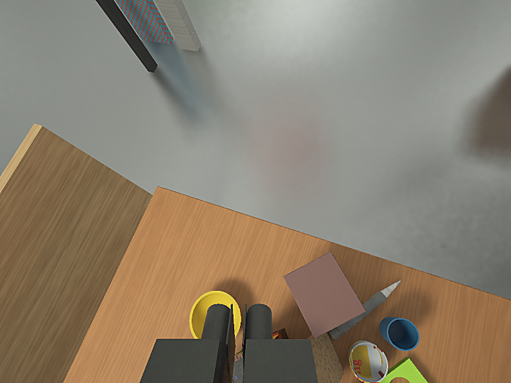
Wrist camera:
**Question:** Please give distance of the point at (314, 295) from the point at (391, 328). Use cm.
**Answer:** 20

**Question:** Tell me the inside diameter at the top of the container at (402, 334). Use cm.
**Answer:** 4

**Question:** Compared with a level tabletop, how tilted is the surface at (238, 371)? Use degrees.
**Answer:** 0

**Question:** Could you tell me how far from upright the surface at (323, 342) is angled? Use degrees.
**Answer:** 16

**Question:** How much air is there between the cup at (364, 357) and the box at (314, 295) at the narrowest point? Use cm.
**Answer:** 4

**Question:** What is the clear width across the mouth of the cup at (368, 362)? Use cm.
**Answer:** 5

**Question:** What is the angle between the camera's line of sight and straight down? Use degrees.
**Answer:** 22

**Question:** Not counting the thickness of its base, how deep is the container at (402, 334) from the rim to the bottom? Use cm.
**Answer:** 5

